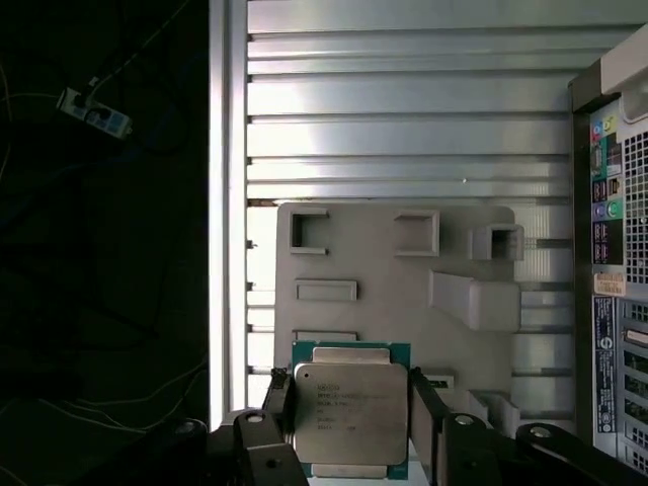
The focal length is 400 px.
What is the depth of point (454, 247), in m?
0.367
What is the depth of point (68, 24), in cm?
124.0
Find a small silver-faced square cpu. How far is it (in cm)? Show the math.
Position in the image: (351, 392)
Opposite edges: (351, 348), (351, 464)
Apparent size = 464 - 348 = 116 px
Physical size ≈ 4.1 cm
Distance = focal length · physical size / apparent size = 400 · 4.1 / 116 = 14.1 cm
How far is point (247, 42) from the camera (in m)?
0.386
